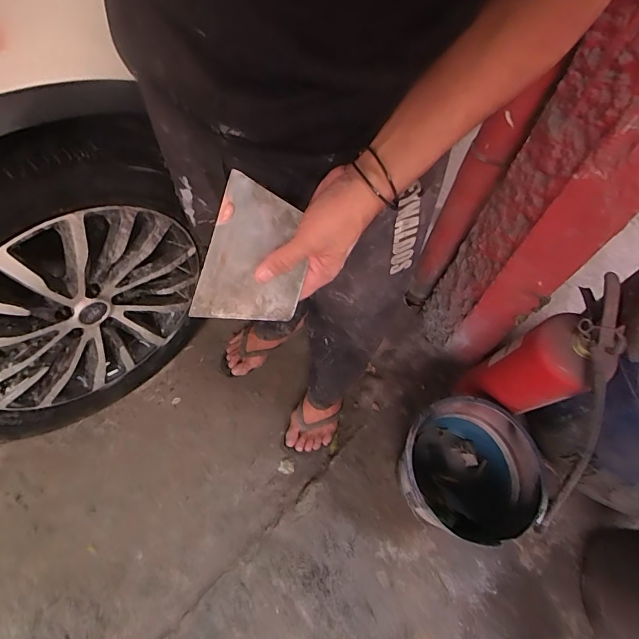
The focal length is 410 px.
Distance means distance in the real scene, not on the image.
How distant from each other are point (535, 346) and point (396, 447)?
0.409 meters

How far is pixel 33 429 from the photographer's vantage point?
822mm

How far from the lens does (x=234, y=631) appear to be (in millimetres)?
751

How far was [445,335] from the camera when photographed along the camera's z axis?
1001 mm

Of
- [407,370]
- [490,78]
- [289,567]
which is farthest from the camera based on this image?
[407,370]

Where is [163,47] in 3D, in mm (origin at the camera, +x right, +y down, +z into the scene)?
(-130, -226, 337)

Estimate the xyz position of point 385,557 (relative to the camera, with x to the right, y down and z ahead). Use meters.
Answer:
(0.129, 0.467, 0.796)

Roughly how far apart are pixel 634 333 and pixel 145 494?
0.960 meters

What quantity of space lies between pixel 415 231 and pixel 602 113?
0.802 feet

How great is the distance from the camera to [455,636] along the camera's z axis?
71.7 cm

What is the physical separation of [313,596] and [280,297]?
66.8cm

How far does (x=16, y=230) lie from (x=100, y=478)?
59.5 centimetres

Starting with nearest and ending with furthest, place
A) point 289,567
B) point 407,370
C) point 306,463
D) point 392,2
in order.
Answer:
point 392,2, point 289,567, point 306,463, point 407,370

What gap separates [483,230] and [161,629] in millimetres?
959

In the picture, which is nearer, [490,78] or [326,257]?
[490,78]

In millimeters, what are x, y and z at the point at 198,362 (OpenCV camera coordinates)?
(-323, 116, 1086)

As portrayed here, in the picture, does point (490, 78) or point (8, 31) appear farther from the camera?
point (8, 31)

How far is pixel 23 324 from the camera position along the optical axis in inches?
27.62

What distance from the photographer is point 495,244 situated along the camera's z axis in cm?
71.5

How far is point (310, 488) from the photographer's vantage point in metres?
0.884

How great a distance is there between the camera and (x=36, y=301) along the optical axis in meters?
0.716

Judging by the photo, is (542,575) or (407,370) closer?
(542,575)

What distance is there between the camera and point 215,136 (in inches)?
16.09
